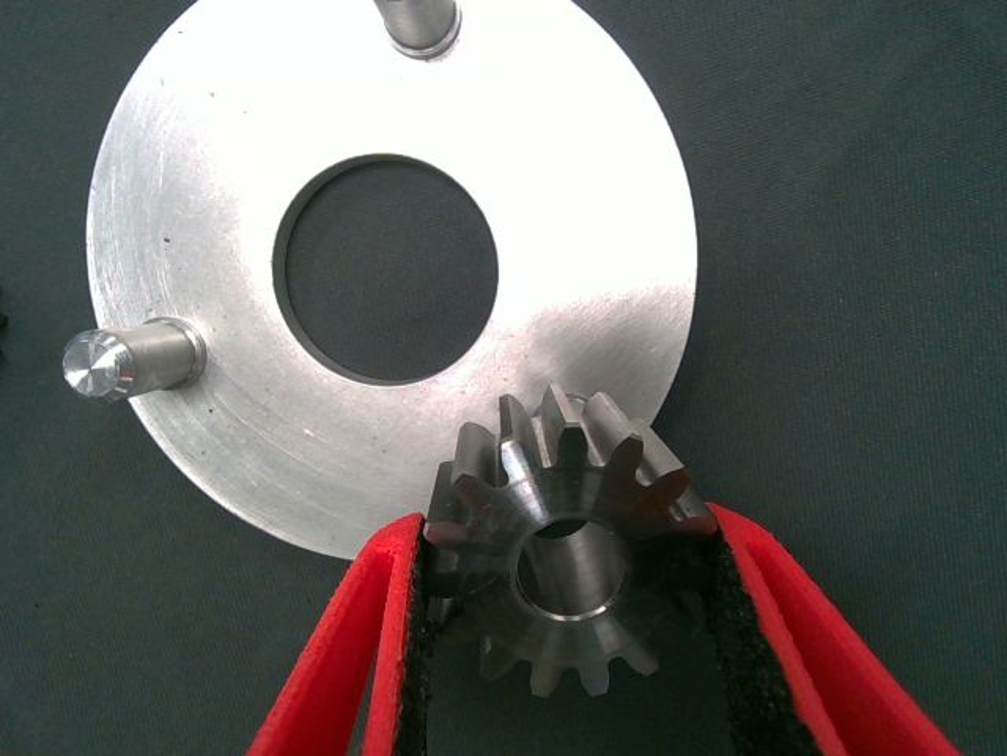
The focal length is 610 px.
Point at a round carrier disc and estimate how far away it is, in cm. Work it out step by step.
Location: (206, 207)
Edge pixels: (90, 279), (694, 279)
Apparent span = 694 - 90 = 604 px
True span ≈ 13.8 cm
Depth = focal length * true span / apparent span = 610 * 13.8 / 604 = 13.9 cm
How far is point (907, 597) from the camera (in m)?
0.150
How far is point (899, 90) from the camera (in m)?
0.133
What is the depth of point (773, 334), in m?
0.140
